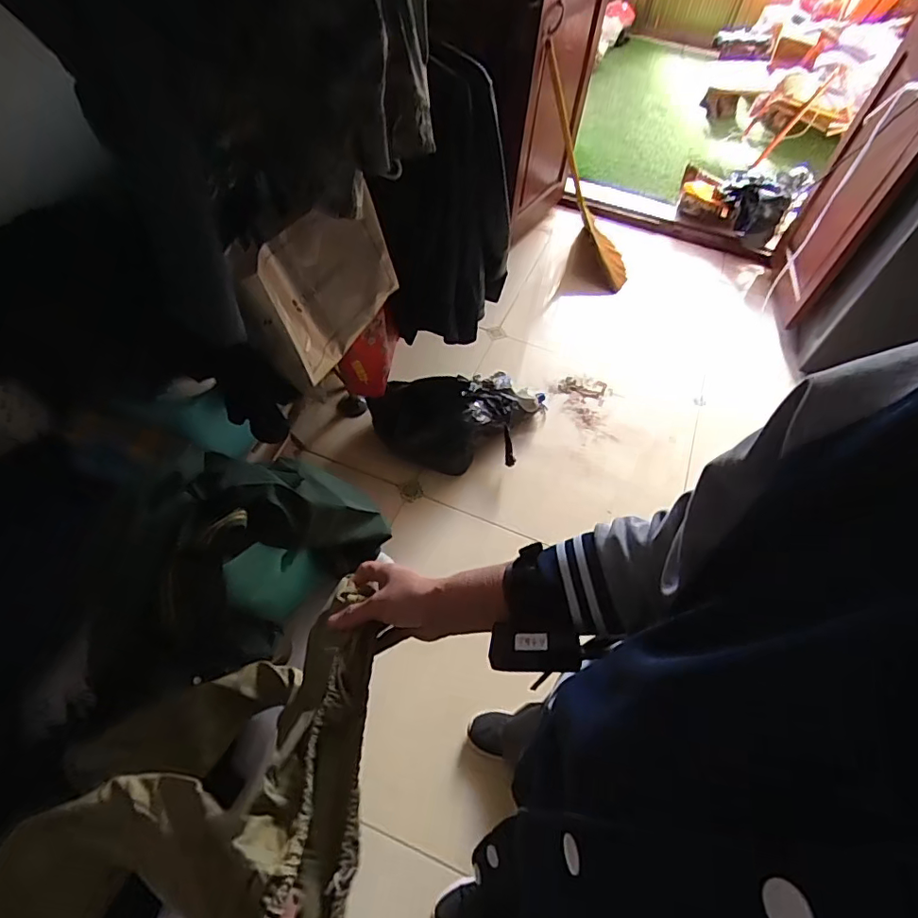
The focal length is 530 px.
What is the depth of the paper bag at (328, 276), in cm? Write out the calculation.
Edge pixels: (250, 318), (387, 248)
Actual size ≈ 30.7 cm
Size in pixels = √((387 - 250)² + (318 - 248)²) = 154 px
Distance = focal length · actual size / size in pixels = 530 · 30.7 / 154 = 105.7 cm
